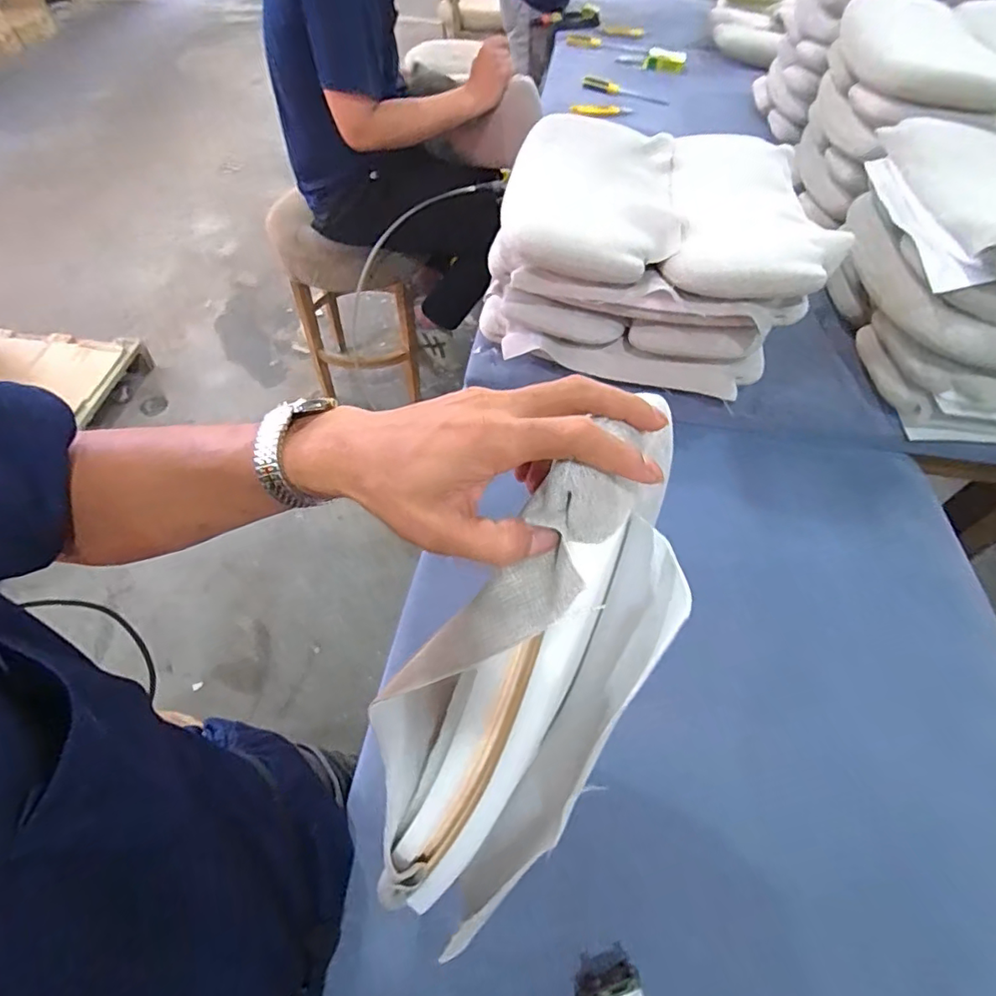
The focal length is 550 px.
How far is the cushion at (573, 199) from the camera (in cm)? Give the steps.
Edge pixels: (494, 241), (680, 239)
True size ≈ 28.4 cm
Size in pixels = √((680 − 494)² + (241 − 239)²) = 186 px
Distance = focal length × true size / size in pixels = 550 × 28.4 / 186 = 84.0 cm
